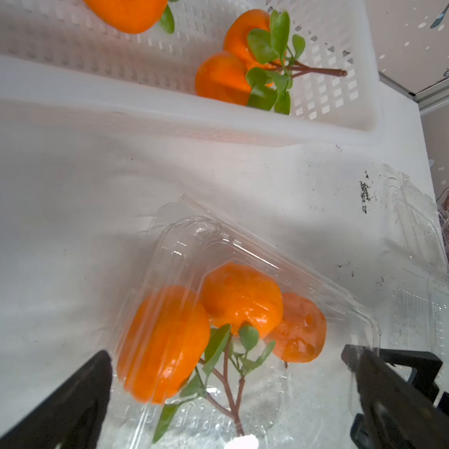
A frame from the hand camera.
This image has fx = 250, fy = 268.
[INFO] TCP-closest the container at x=298, y=403 or the larger orange at x=240, y=295: the larger orange
